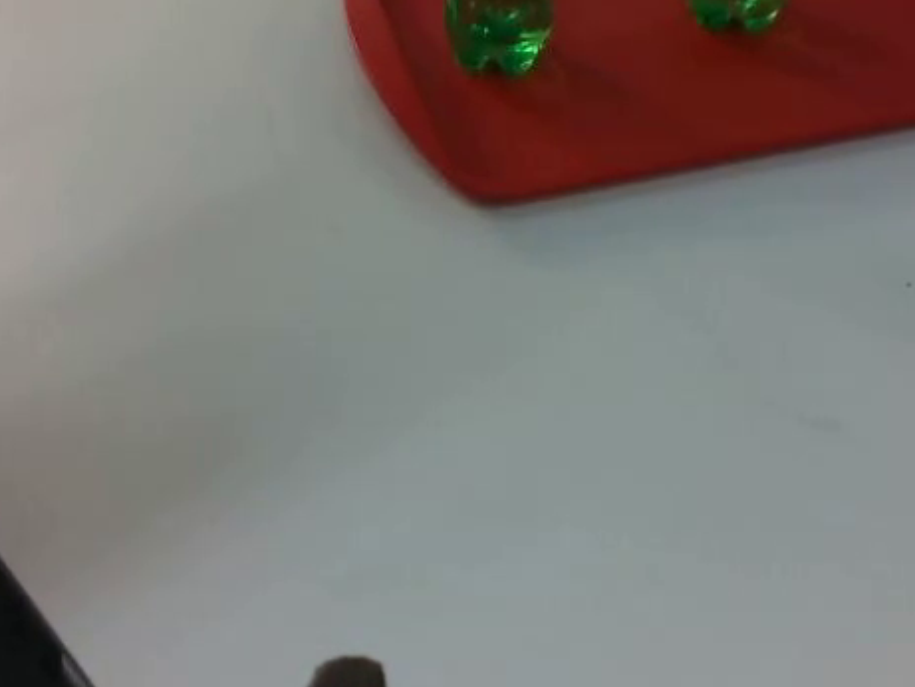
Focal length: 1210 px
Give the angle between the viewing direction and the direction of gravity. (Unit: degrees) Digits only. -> 44
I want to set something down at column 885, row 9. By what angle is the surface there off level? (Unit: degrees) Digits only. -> 0
